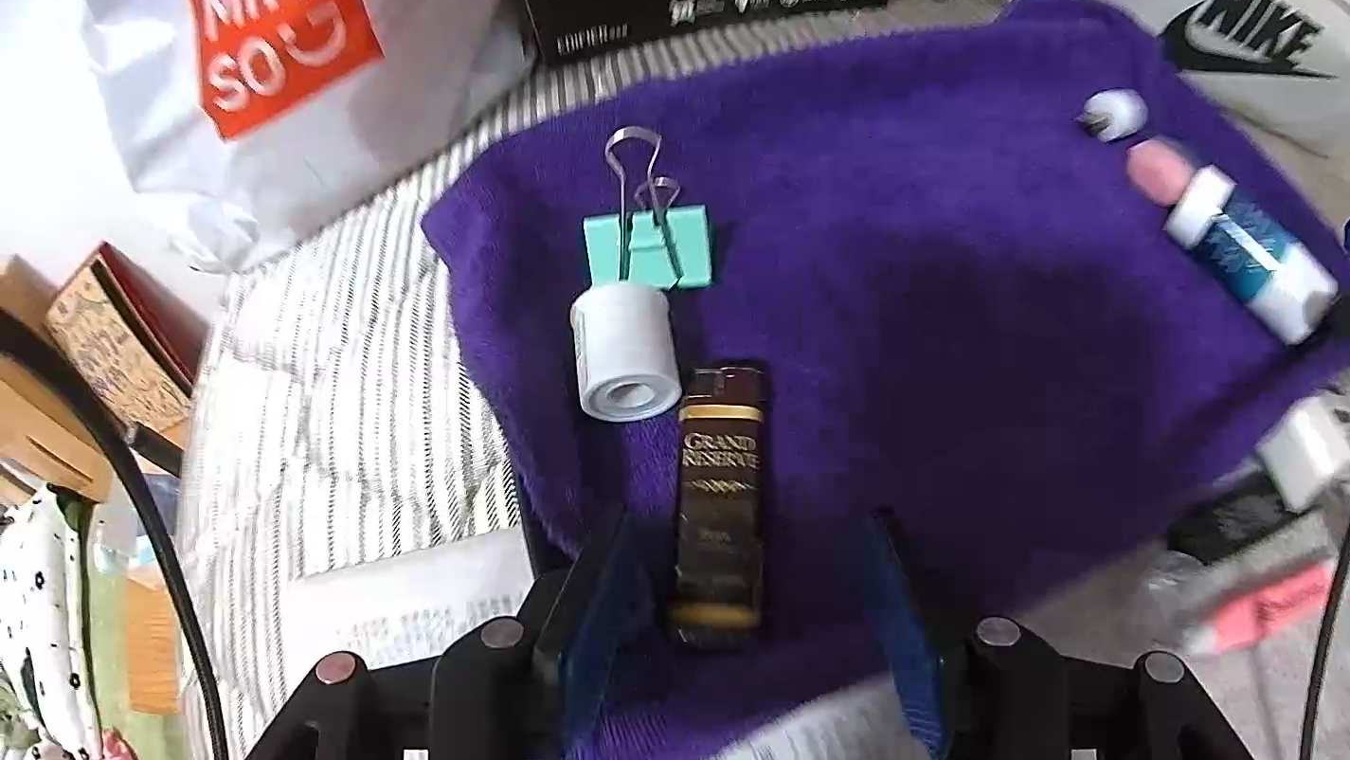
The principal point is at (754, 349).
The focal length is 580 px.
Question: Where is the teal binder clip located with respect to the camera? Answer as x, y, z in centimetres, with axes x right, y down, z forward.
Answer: [-3.2, -4.2, 18.8]

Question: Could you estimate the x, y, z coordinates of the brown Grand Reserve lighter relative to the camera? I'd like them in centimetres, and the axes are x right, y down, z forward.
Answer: [-0.7, 3.4, 14.8]

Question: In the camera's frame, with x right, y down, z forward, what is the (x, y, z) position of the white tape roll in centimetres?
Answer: [-3.3, -0.4, 15.3]

